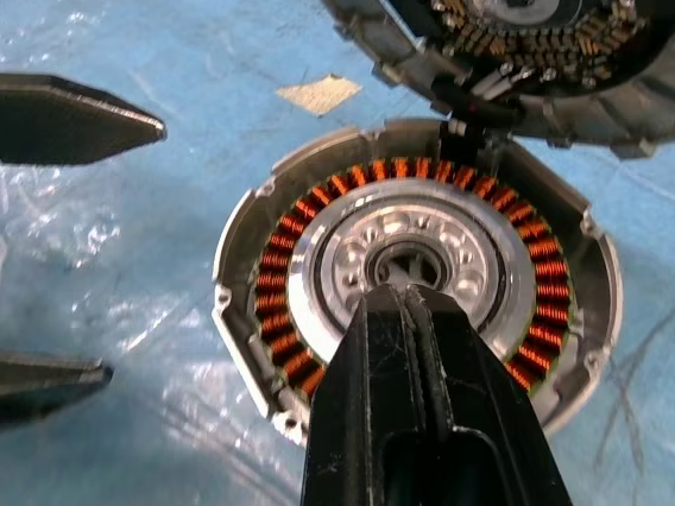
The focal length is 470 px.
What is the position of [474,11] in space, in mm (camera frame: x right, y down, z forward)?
(28, -50, 96)

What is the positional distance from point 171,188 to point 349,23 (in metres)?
0.099

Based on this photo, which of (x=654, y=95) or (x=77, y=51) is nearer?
(x=654, y=95)

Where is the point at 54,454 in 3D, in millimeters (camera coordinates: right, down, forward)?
(-79, 56, 131)

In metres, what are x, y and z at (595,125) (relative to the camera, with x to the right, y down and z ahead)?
(0.058, -0.029, 0.104)

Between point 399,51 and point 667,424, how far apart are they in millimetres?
116

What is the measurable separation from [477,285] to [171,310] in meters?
0.096

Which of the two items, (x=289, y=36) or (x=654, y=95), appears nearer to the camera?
(x=654, y=95)

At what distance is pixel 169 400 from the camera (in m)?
0.136

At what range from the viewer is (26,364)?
9.2 centimetres

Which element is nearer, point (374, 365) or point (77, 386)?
point (374, 365)

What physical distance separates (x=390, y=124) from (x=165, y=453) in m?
0.112

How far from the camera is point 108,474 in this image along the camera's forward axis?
12.7 cm

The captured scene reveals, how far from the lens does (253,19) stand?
0.235 meters

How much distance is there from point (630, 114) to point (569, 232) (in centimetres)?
3.2

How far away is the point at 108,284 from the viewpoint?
0.159 meters

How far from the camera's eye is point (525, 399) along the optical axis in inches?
2.59

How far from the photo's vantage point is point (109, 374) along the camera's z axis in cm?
9.8

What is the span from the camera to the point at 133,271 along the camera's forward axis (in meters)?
0.161

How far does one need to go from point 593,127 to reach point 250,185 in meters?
0.115

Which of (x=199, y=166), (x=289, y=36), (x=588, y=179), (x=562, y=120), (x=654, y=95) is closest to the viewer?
(x=654, y=95)

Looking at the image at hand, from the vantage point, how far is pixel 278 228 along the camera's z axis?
12.9 cm

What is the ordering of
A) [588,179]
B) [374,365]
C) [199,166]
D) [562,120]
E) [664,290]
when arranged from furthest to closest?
[199,166] > [588,179] > [664,290] > [562,120] > [374,365]
